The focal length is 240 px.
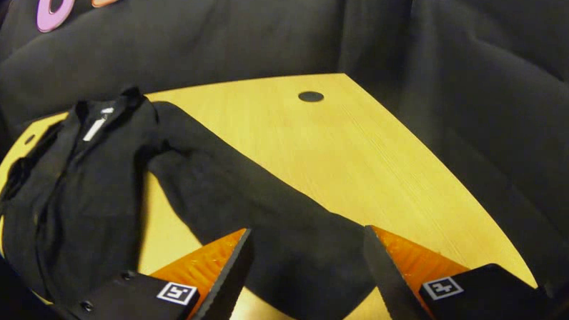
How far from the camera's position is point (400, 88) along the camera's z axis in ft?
2.390

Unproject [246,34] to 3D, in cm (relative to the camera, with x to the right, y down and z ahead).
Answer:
(-10.8, -38.6, 55.4)

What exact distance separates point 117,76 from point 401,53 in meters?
0.914

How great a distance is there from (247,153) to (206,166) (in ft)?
0.210

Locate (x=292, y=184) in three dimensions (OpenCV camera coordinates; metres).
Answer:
(0.010, 0.033, 0.282)

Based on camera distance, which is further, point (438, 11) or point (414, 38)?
point (414, 38)

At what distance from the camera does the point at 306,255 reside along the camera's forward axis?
20.1 cm

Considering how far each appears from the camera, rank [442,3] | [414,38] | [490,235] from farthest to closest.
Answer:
[414,38] → [442,3] → [490,235]

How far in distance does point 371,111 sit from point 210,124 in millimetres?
304

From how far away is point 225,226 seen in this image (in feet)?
0.756

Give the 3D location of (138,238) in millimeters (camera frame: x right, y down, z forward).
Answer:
(-165, 99, 212)

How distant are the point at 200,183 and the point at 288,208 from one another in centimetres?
11.5

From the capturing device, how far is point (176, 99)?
49.9 centimetres

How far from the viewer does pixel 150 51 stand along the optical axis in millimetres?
530

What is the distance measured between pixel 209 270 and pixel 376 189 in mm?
228

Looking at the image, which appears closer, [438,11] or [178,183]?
[178,183]

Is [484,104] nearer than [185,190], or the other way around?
[185,190]

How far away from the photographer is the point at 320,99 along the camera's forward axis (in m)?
0.472

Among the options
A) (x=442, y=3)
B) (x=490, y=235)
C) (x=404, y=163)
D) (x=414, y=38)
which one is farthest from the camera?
(x=414, y=38)

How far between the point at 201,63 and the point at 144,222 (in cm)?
53.6

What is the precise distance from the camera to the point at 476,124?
1.751 feet

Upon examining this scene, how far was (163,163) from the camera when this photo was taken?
0.298 m

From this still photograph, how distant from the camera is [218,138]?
13.31 inches
